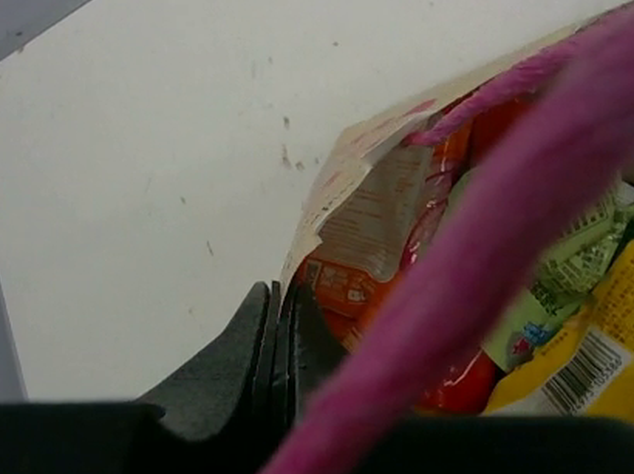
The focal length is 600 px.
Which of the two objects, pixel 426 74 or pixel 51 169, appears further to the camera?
pixel 51 169

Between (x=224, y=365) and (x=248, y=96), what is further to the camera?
(x=248, y=96)

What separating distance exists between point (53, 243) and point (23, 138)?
0.109 meters

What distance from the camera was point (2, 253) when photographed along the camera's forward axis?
55.3 centimetres

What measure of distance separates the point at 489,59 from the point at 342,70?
0.108 meters

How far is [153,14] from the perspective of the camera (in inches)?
20.52

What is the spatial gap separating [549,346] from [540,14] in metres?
0.277

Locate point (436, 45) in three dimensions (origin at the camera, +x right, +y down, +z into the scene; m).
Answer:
(0.086, -0.138, 0.432)

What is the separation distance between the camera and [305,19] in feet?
1.543

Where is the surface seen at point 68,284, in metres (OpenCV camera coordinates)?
(-0.216, 0.042, 0.523)

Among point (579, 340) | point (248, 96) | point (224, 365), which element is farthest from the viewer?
point (248, 96)

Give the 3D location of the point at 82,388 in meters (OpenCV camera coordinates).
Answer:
(-0.198, 0.128, 0.508)

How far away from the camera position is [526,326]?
0.748 ft

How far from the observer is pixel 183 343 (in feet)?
1.569

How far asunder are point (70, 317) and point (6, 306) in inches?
2.92

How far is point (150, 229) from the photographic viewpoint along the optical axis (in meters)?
0.500

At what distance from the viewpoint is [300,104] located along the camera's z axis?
0.464 metres

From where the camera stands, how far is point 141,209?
0.505 metres

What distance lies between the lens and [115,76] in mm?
528

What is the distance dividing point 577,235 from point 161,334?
0.355 meters

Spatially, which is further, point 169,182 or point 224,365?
point 169,182

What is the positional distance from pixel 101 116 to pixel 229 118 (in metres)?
0.129

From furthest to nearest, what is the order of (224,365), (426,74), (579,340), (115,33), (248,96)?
(115,33) → (248,96) → (426,74) → (579,340) → (224,365)
